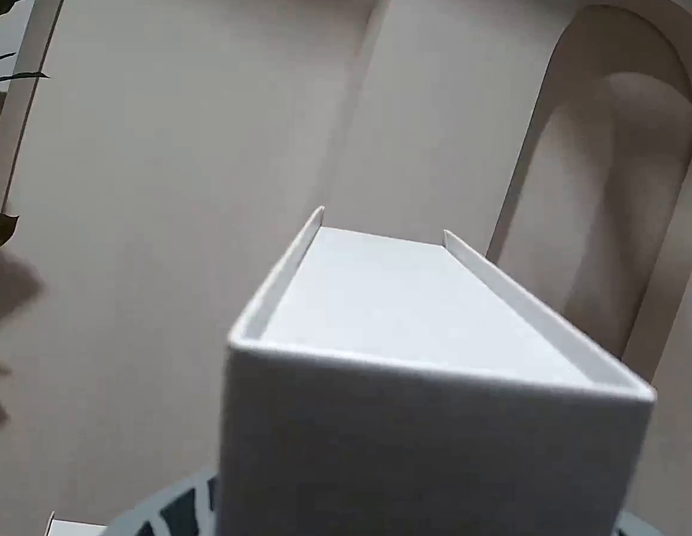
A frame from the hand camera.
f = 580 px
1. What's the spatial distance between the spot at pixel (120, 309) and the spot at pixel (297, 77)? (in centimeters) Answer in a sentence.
Taking depth into account, the spot at pixel (120, 309) and the spot at pixel (297, 77) are 81.7cm apart.
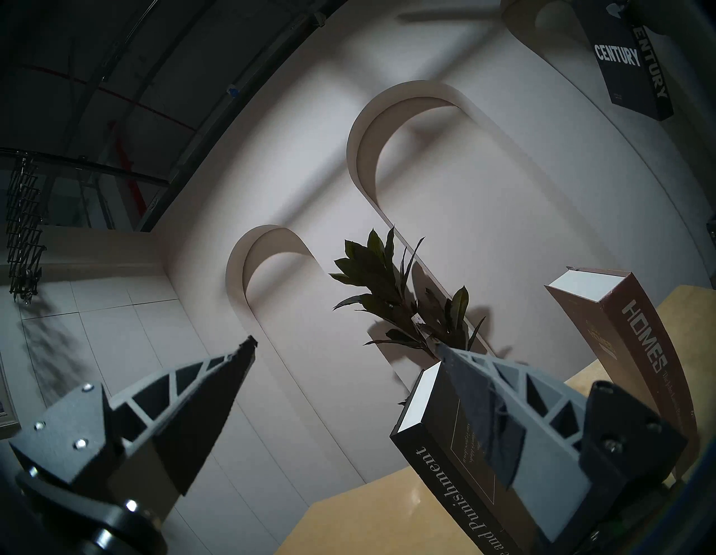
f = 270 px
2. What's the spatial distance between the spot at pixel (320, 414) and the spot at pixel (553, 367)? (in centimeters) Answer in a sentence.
Taking depth into account, the spot at pixel (320, 414) and the spot at pixel (553, 367) are 158.2cm apart.
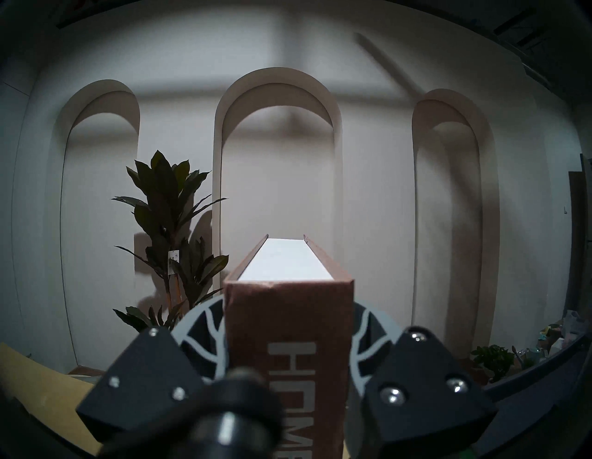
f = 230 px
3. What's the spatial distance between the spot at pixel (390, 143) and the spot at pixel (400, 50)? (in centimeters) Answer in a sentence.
Taking depth into account, the spot at pixel (390, 143) and the spot at pixel (400, 50) are 76.0cm apart.
